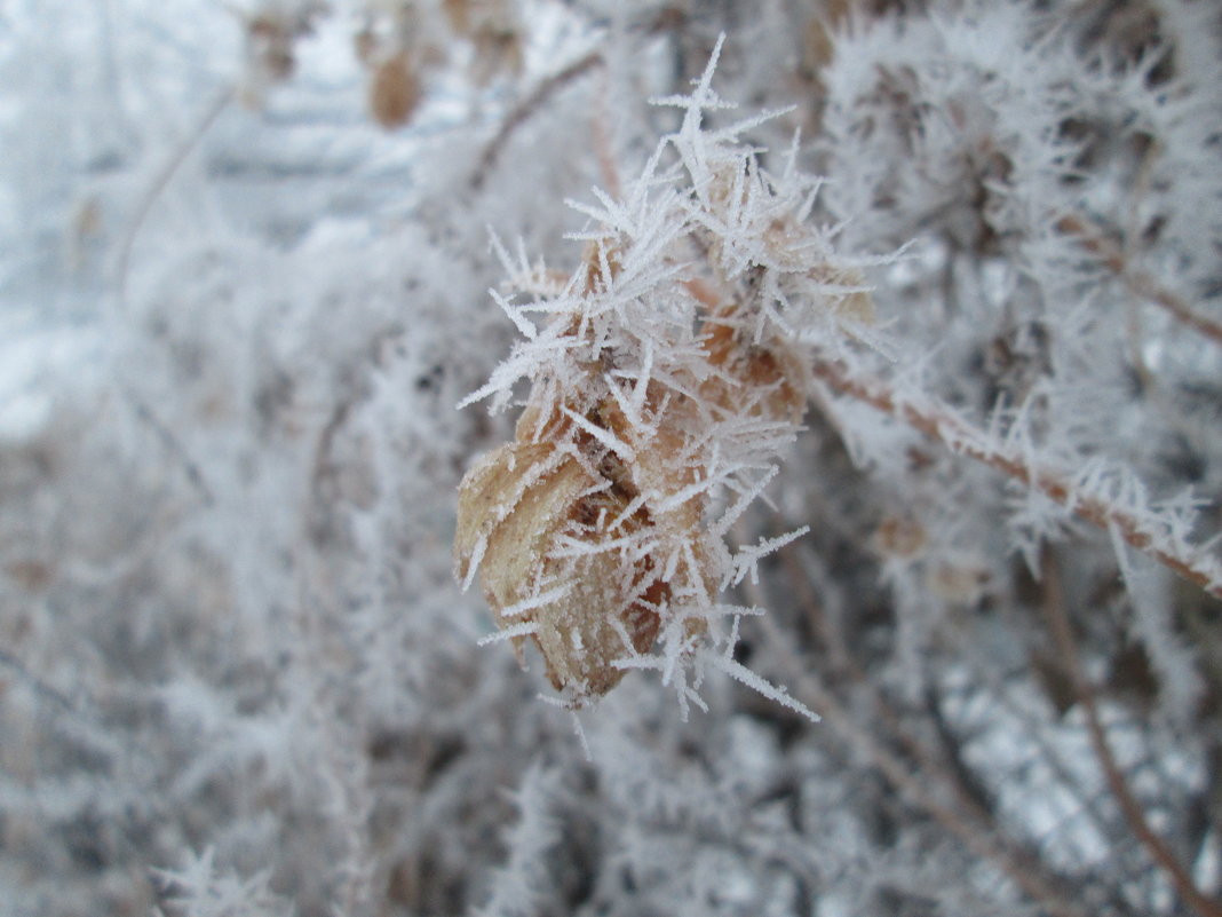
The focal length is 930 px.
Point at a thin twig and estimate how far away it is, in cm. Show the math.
Location: (165, 181)
Edge pixels: (119, 295), (231, 86)
Apparent size = √((231 - 119)² + (295 - 86)²) = 237 px
Physical size ≈ 5.3 cm
Distance = focal length × physical size / apparent size = 930 × 5.3 / 237 = 20.8 cm
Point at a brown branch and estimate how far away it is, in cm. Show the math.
Location: (554, 87)
Edge pixels: (470, 178), (674, 9)
Apparent size = √((674 - 470)² + (178 - 9)²) = 265 px
Physical size ≈ 4.6 cm
Distance = focal length × physical size / apparent size = 930 × 4.6 / 265 = 16.1 cm
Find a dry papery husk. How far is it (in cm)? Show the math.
Location: (531, 567)
Edge pixels: (494, 451), (624, 674)
Apparent size = √((624 - 494)² + (674 - 451)²) = 258 px
Physical size ≈ 2.1 cm
Distance = focal length × physical size / apparent size = 930 × 2.1 / 258 = 7.6 cm
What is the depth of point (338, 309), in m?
0.17
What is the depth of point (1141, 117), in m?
0.14
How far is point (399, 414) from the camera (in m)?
0.15
